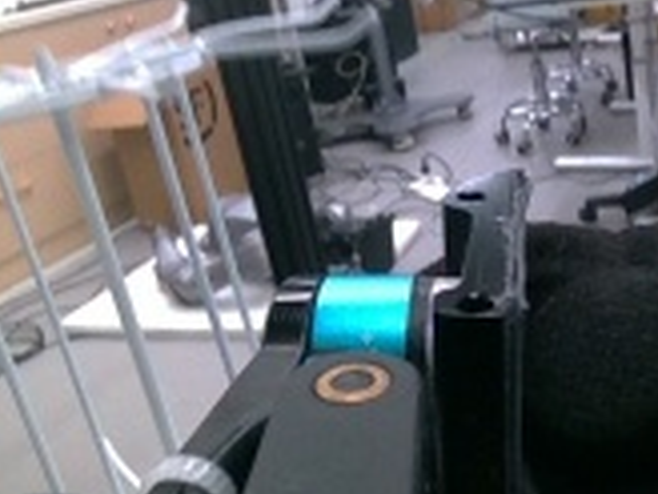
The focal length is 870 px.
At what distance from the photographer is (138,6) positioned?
11.717ft

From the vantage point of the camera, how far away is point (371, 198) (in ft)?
10.99

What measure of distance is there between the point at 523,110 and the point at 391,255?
158.6 centimetres

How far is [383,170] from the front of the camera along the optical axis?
362.1 cm

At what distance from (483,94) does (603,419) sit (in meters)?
4.49

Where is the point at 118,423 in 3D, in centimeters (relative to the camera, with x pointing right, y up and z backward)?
(-47.9, -41.9, -226.4)

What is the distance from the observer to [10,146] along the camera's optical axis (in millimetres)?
3153

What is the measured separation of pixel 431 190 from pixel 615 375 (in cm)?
320.0

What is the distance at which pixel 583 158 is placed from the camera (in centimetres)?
325.1

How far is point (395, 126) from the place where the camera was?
4.03 metres

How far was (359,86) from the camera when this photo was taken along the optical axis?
4.36m

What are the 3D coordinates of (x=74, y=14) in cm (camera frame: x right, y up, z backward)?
(-88.0, 83.9, -335.4)

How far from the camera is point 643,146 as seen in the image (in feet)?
10.11

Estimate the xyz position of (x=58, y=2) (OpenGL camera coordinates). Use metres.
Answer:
(-0.938, 0.884, -3.368)

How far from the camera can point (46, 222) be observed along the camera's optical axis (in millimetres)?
3270
